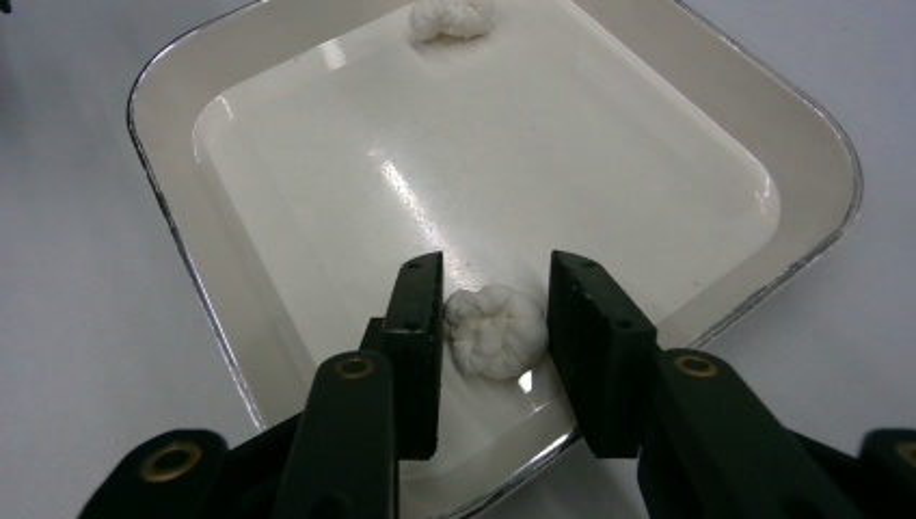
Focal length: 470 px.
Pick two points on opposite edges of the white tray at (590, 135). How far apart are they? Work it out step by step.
Physical span ~ 16.0 cm
Edges: (175, 230), (821, 112)
Apparent span = sqrt((821 - 175)**2 + (230 - 112)**2) = 657 px
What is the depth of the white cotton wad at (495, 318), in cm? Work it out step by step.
Physical span ~ 2.0 cm
Edges: (490, 285), (505, 377)
Apparent span = sqrt((505 - 490)**2 + (377 - 285)**2) = 93 px
Depth = focal length * physical span / apparent span = 470 * 2.0 / 93 = 10.1 cm
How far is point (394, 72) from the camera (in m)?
0.149
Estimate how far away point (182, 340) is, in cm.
11.5
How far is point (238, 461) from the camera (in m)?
0.059
